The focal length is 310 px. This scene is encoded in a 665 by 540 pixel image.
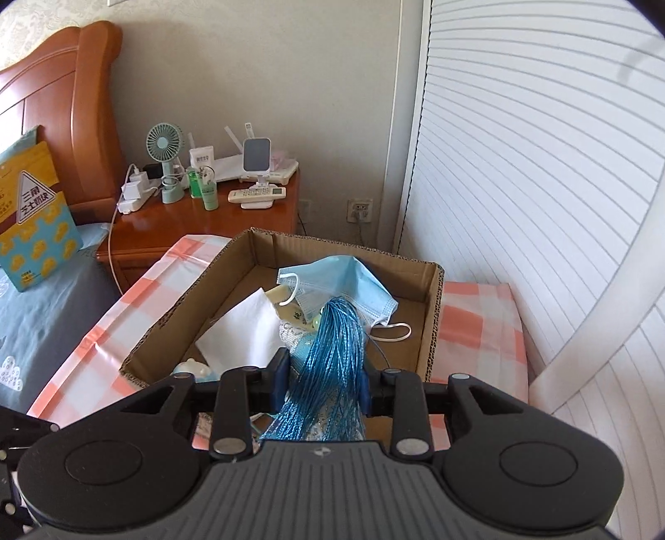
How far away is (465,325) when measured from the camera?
359 mm

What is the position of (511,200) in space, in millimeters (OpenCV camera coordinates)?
(289, -129, 397)

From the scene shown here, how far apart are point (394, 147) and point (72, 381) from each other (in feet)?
3.119

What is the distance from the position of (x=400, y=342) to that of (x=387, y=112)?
2.420ft

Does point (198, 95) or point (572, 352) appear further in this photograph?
point (198, 95)

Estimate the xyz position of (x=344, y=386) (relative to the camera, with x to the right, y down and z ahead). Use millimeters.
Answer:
(8, 38, 112)

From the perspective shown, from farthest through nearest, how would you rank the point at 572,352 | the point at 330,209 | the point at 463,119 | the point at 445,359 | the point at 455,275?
the point at 330,209 > the point at 455,275 > the point at 463,119 > the point at 445,359 > the point at 572,352

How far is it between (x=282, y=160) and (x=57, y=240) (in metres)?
0.637

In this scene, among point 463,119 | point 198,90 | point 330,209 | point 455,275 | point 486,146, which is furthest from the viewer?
point 330,209

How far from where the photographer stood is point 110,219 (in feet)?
2.338

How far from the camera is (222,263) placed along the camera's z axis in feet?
1.178

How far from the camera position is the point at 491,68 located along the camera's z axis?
1.205ft

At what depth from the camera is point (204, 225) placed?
641mm

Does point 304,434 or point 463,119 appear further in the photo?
point 463,119

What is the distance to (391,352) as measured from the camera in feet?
1.066

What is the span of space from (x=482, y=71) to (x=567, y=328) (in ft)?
1.464

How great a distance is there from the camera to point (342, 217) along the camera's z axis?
104.4 centimetres

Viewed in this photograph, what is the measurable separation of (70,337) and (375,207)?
967 millimetres

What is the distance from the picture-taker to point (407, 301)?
0.381 m

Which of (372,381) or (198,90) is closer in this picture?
(372,381)

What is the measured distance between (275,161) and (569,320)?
71.6cm

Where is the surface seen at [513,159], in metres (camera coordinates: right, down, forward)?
(0.289, -0.189, 0.373)

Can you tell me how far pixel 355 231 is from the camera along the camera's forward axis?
3.547 ft
